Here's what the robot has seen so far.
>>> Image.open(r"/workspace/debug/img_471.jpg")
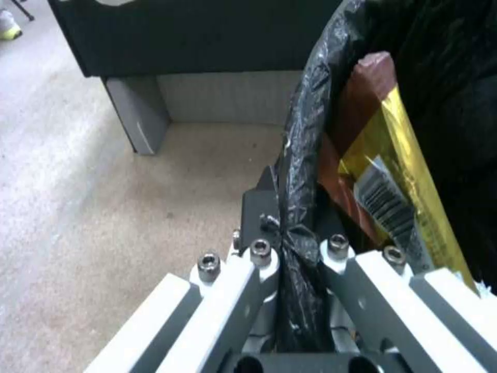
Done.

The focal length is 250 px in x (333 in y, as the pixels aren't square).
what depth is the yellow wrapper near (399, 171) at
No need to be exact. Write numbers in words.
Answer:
ten centimetres
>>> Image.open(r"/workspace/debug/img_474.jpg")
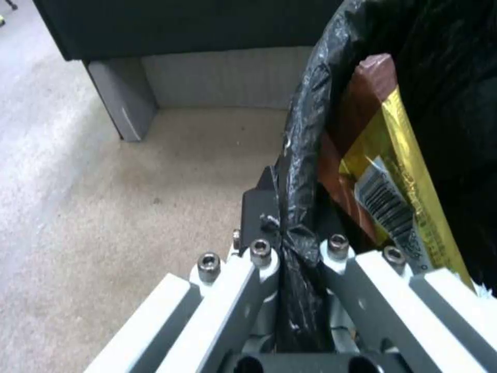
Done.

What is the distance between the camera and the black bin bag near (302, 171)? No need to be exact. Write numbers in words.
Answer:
ten centimetres
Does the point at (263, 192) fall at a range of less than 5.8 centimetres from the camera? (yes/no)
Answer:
no
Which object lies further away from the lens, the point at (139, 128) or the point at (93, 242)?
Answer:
the point at (139, 128)
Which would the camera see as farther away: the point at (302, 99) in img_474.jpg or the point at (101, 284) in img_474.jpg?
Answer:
the point at (101, 284) in img_474.jpg
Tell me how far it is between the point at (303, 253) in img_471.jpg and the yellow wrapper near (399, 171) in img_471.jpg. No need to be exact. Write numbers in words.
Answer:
four centimetres
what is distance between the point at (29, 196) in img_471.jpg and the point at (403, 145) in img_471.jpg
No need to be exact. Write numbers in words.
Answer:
eighty-six centimetres
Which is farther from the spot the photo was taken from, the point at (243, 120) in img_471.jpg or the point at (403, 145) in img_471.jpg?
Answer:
the point at (243, 120) in img_471.jpg
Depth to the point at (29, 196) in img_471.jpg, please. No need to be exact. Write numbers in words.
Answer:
sixty-seven centimetres
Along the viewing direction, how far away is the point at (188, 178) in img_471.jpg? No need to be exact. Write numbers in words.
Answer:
sixty-three centimetres
